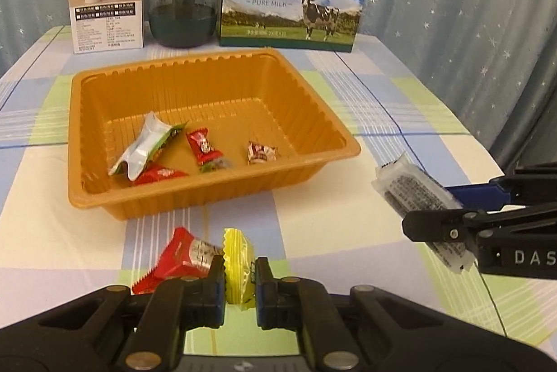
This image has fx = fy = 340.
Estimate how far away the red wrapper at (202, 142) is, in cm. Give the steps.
Actual size ≈ 3.9 cm
Edges: (197, 129), (211, 160)
Size in pixels = √((211 - 197)² + (160 - 129)²) = 34 px
Depth = focal length · actual size / size in pixels = 340 · 3.9 / 34 = 39.0 cm
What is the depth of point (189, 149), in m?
0.381
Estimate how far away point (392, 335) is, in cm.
6.5
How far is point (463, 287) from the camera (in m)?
0.284
